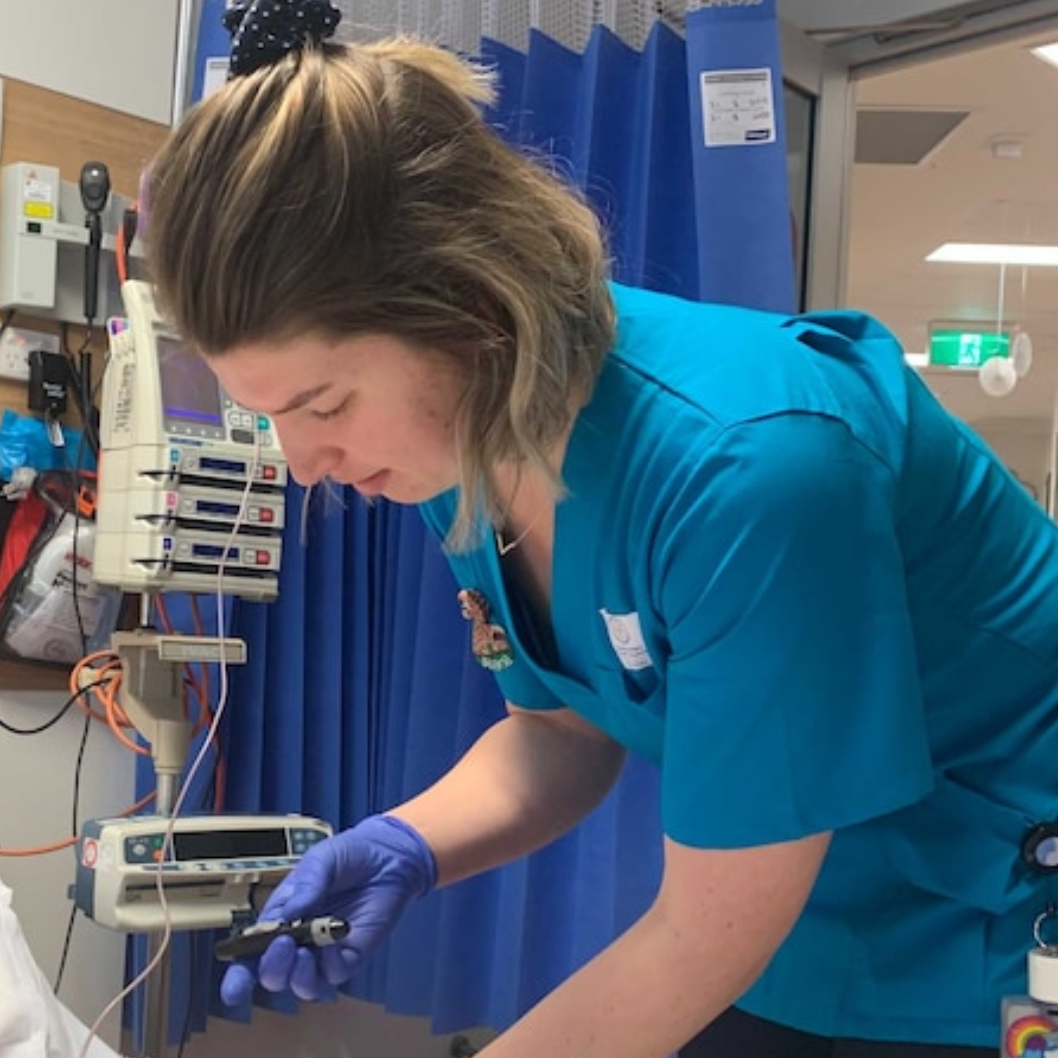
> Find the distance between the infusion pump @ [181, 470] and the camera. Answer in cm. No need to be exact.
approx. 179 cm
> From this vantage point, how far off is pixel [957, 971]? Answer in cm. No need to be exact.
approx. 108 cm
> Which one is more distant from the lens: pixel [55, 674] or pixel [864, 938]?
pixel [55, 674]
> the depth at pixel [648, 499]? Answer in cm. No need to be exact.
approx. 104 cm
